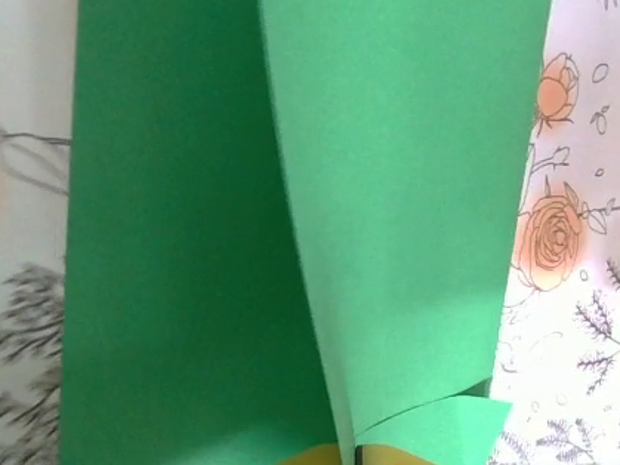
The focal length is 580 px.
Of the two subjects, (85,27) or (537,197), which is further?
(537,197)

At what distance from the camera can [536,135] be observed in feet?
0.47

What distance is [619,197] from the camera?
0.17m

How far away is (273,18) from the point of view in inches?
3.43

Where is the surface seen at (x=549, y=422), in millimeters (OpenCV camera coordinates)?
(70, 56, 161)

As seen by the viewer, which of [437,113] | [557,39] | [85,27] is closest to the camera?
[85,27]

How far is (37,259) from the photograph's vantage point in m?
0.08

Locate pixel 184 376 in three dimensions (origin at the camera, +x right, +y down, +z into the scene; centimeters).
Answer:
(-2.0, 2.4, 9.4)

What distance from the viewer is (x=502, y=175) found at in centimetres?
13.2

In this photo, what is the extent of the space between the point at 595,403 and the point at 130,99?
164 mm

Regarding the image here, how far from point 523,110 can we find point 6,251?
110 millimetres

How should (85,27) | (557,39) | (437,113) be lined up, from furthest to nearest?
(557,39), (437,113), (85,27)

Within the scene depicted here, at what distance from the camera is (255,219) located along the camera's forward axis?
9.7 cm

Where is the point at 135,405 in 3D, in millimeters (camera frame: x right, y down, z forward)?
(-27, 27, 91)

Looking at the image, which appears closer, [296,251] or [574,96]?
[296,251]

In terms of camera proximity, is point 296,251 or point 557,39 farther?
point 557,39

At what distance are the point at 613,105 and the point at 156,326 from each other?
0.14 m

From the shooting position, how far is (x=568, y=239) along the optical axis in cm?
15.7

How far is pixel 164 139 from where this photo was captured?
0.09 metres

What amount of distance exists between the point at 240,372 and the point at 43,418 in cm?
3.1

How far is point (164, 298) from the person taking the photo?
0.301 feet

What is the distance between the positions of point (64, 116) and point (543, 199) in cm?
11.5

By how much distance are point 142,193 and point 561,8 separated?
11.6 cm
